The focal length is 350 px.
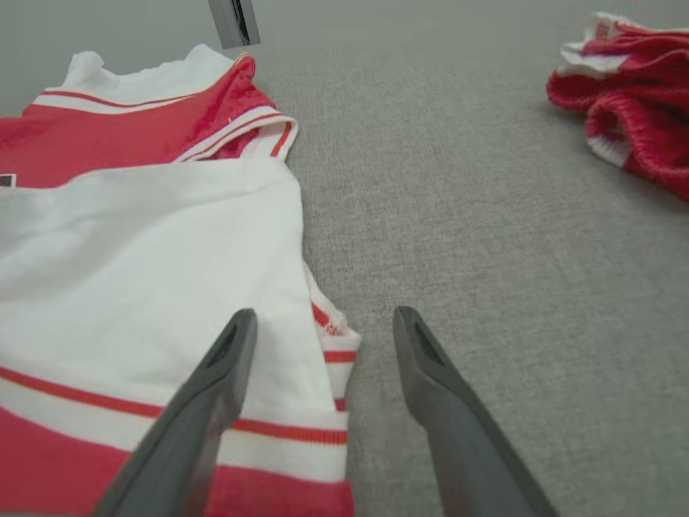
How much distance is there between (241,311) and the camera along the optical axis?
100 mm

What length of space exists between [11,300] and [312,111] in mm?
174

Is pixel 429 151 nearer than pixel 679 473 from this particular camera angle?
No

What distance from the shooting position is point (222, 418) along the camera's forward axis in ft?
0.24

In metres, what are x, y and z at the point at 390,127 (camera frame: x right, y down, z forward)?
(0.024, -0.070, 0.197)

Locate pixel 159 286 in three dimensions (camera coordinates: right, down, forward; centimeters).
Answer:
(-6.9, 1.0, 12.8)

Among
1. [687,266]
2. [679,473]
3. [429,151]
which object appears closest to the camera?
[679,473]

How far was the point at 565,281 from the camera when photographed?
131mm

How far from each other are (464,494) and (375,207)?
11.6 cm

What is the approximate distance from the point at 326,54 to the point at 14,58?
630mm

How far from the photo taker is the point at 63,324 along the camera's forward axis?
119 millimetres

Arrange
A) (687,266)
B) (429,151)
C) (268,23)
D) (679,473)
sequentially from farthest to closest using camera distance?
1. (268,23)
2. (429,151)
3. (687,266)
4. (679,473)

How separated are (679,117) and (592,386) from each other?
0.403 feet

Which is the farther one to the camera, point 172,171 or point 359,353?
point 172,171

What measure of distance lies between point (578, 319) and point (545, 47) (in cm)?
22.7

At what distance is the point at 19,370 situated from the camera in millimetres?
106

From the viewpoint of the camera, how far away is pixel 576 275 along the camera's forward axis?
132 mm

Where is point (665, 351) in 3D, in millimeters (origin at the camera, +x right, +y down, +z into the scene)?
(103, 30, 115)

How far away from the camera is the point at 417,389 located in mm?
85

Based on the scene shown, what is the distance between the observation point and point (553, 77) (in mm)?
188

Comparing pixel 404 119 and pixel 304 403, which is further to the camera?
pixel 404 119

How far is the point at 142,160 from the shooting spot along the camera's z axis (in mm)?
181

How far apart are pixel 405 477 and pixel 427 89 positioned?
8.29 inches
